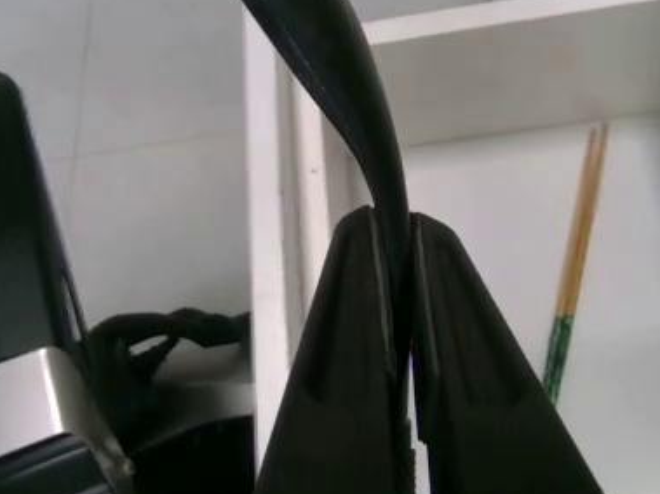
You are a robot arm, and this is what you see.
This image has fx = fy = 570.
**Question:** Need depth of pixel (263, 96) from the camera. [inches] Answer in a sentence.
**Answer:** The z-distance from the camera to pixel (263, 96) is 13.0in.

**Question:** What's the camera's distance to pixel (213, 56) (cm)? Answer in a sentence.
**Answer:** The z-distance from the camera to pixel (213, 56) is 106.9cm.

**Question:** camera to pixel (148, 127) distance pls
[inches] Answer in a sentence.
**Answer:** Pixel (148, 127) has a depth from the camera of 41.3in.

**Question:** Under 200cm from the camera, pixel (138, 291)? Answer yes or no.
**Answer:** yes

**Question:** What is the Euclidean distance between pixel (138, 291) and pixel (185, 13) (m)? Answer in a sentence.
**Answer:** The actual distance between pixel (138, 291) and pixel (185, 13) is close to 0.560m.

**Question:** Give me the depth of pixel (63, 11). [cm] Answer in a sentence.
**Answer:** From the viewpoint of this photo, pixel (63, 11) is 120.6cm away.

